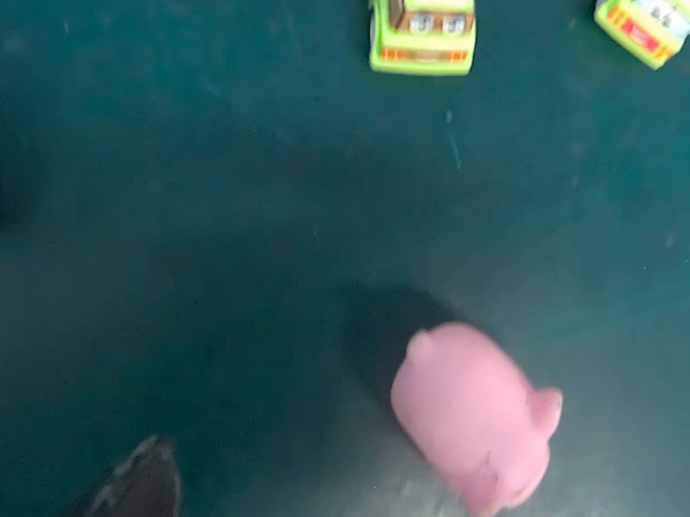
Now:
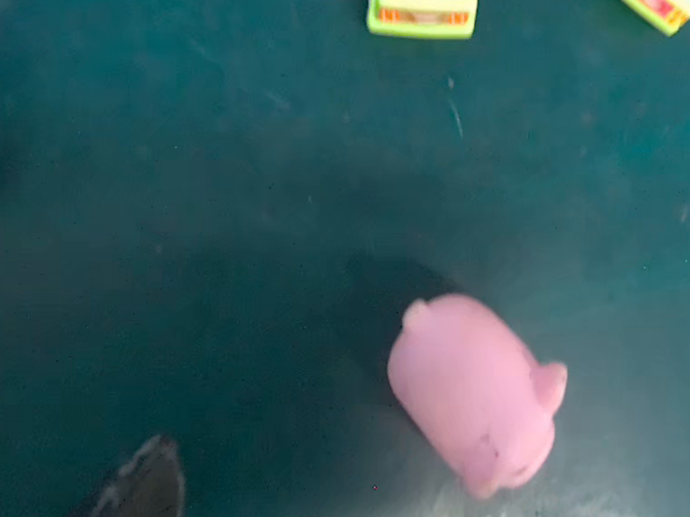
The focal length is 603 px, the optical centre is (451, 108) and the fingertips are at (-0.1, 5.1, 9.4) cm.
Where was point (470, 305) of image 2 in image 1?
[470, 333]
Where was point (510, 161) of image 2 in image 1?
[505, 191]
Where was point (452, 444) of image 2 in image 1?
[453, 469]
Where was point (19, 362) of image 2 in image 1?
[33, 394]
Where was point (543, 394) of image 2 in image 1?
[539, 418]
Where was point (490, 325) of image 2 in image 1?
[489, 353]
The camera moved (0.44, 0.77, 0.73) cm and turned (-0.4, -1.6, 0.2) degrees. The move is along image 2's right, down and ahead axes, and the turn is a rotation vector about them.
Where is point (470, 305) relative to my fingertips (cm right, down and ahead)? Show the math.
Same point in image 1: (470, 333)
Lens distortion: small, but non-square pixels can throw off triangulation
Depth ≈ 14.2 cm
Right of the camera ≈ 0.5 cm
Down from the camera ≈ 4.3 cm
Offset = (right, down, depth) - fingertips = (0.5, 4.3, 14.2) - (-0.1, 5.1, 9.4) = (0.6, -0.8, 4.8) cm
Between the fingers? no
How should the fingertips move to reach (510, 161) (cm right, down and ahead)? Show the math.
Same point in image 1: (505, 191)
Lens distortion: small, but non-square pixels can throw off triangulation
Depth ≈ 17.2 cm
Right of the camera = (x - centre x) * depth / focal length = (510 - 451) * 17.2 / 603 = 1.7 cm
Down from the camera = (y - centre y) * depth / focal length = (161 - 108) * 17.2 / 603 = 1.5 cm
Offset = (right, down, depth) - fingertips = (1.7, 1.5, 17.2) - (-0.1, 5.1, 9.4) = (1.8, -3.6, 7.8) cm
Between the fingers? no
